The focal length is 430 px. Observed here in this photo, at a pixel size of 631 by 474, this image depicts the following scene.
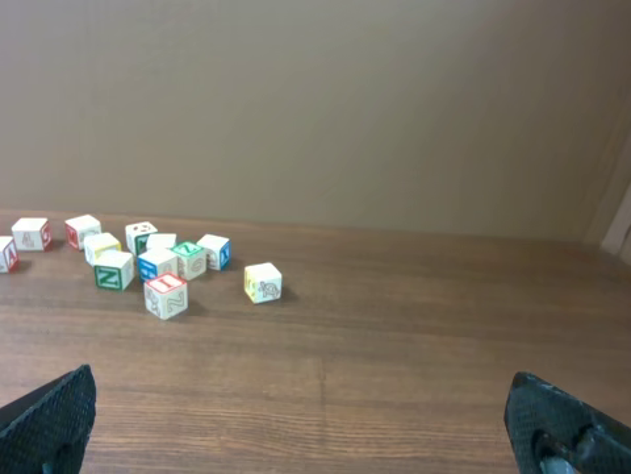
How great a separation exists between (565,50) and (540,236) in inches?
10.85

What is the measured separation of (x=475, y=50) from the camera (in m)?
0.56

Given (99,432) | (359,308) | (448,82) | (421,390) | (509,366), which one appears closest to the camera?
(99,432)

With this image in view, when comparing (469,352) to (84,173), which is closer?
(469,352)

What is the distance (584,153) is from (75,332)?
2.284 feet

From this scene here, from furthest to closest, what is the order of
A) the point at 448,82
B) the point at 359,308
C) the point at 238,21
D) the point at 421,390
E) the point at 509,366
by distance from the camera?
the point at 448,82 > the point at 238,21 > the point at 359,308 > the point at 509,366 > the point at 421,390

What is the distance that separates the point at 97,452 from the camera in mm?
271

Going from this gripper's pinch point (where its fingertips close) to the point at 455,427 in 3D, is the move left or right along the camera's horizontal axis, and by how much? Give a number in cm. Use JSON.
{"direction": "right", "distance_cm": 10.9}

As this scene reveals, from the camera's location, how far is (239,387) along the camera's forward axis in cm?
33.6

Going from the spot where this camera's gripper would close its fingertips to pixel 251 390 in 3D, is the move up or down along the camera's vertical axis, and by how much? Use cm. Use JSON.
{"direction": "down", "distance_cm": 8.6}

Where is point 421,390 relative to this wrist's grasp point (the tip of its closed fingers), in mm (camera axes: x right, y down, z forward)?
(91, 92, 261)

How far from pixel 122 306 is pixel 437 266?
38.0 cm

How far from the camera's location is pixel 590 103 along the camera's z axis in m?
0.61

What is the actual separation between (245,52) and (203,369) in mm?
395

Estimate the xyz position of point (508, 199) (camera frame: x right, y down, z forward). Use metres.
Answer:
(0.294, -0.057, 0.660)

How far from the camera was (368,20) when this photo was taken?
537 millimetres

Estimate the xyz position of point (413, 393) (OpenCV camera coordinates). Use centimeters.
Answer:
(8.0, 12.8, 35.1)

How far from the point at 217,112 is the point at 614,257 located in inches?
24.39

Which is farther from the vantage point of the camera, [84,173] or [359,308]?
[84,173]

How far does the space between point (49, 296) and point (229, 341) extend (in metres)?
0.19

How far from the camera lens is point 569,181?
0.65 meters

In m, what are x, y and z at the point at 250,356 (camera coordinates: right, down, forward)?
(-0.057, 0.104, 0.370)

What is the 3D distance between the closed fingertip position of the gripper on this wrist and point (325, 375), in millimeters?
276

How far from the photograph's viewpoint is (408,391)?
1.156 ft

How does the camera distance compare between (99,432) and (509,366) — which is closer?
(99,432)

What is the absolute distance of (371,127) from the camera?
59.5 centimetres

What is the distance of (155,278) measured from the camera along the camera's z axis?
0.44m
